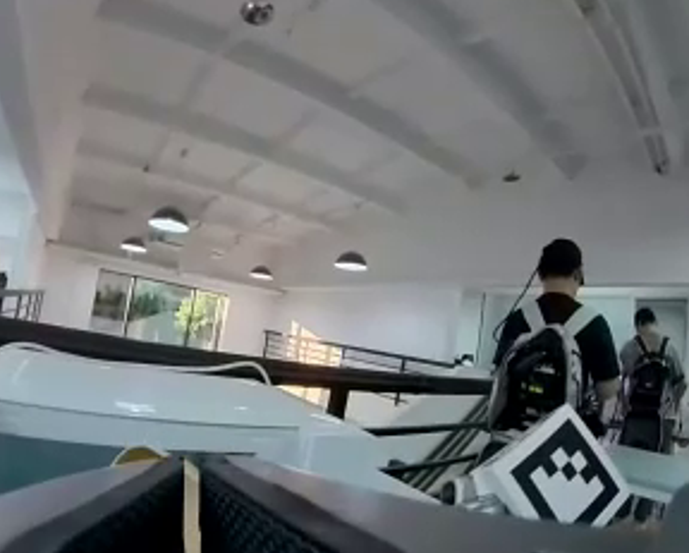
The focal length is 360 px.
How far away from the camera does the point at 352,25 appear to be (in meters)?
3.02

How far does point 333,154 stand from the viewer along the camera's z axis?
543.9cm

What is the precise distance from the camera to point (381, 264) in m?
6.78

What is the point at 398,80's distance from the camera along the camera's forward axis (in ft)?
12.40

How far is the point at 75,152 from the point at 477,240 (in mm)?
6623

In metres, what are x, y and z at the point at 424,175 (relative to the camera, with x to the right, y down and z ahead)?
(1.298, -1.550, 5.935)

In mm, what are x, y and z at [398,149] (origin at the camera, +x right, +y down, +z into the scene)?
(809, -1749, 5209)

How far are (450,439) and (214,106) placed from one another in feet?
16.10

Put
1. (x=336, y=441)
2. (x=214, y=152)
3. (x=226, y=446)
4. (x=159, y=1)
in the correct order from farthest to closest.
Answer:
(x=214, y=152) > (x=159, y=1) > (x=336, y=441) > (x=226, y=446)

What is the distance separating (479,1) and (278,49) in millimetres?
1866

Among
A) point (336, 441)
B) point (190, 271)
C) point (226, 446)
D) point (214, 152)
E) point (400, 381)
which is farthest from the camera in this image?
point (190, 271)

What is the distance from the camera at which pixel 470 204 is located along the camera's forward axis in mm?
6122

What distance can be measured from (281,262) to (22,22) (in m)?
6.51

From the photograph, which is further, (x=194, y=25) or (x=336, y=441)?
(x=194, y=25)

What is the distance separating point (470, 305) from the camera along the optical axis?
6418 millimetres

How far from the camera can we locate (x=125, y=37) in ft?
9.26

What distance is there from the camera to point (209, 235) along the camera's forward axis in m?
6.30

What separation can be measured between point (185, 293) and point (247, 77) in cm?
379.2

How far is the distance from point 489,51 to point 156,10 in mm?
3072

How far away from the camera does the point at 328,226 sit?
743.2cm

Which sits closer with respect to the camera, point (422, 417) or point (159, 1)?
point (159, 1)

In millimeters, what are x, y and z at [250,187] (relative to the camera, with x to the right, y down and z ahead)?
(-1587, -1584, 6179)

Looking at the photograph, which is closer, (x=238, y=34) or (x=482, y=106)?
(x=238, y=34)
